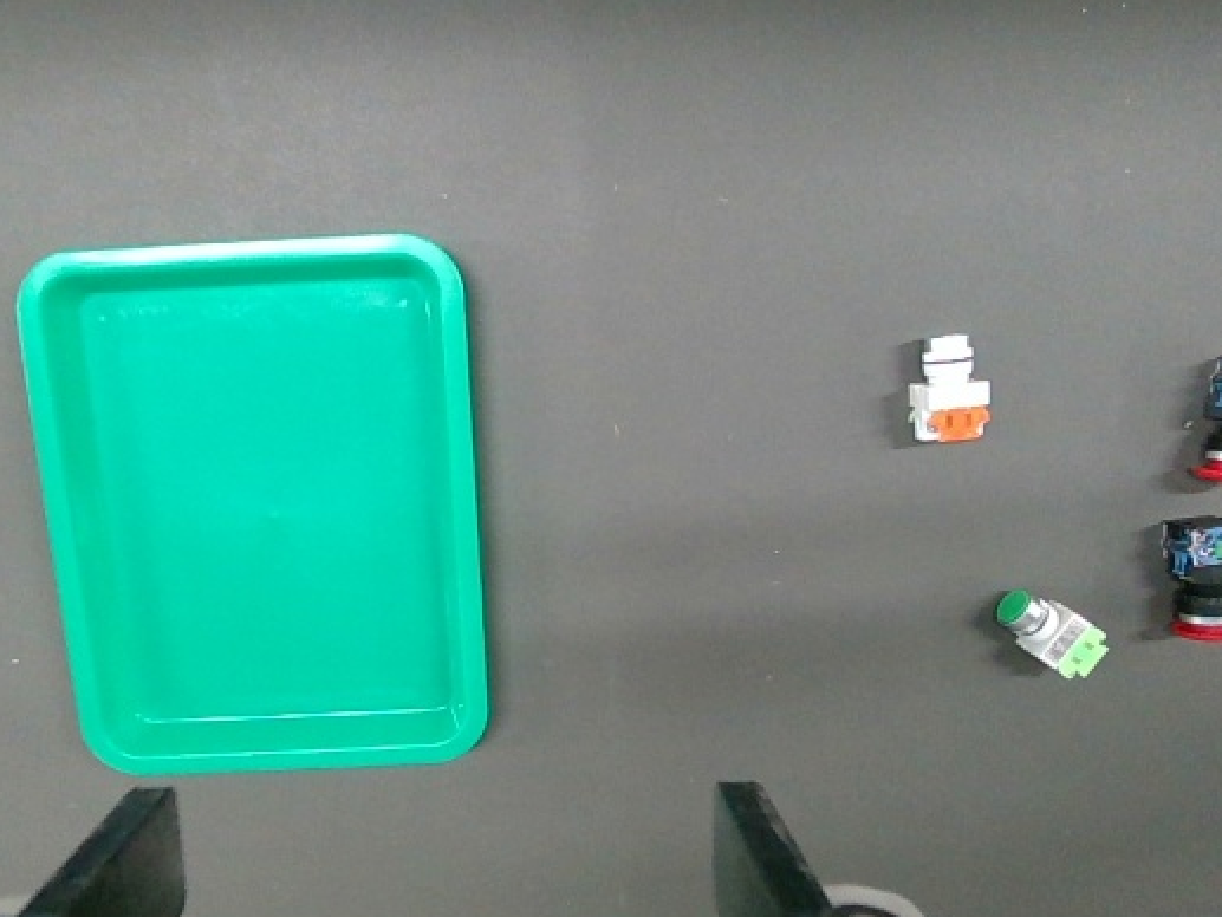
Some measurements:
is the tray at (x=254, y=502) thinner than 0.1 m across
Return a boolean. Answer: False
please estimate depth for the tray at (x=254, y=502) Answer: About 0.585 m.
